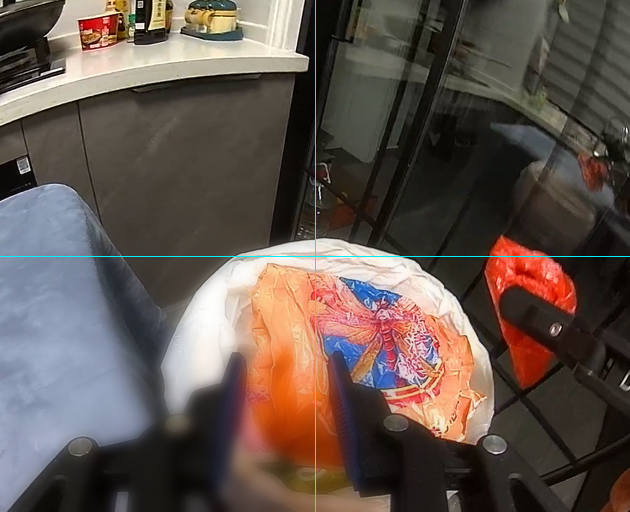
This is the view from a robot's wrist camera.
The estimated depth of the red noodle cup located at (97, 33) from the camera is 605 mm.
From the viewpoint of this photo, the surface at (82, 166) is 537 mm away.
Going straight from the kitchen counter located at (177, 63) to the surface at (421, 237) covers 630 mm.
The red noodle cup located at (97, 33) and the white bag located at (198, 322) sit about 918 mm from each other.
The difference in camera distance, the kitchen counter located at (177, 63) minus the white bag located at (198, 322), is 307 mm.
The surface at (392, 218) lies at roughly 755 mm from the camera.
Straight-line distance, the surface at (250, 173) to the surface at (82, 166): 440 mm.
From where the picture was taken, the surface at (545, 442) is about 505 mm away.
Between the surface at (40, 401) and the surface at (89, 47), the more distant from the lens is the surface at (89, 47).
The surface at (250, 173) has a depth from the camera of 859 mm.
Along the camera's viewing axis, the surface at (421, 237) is 715 mm out.
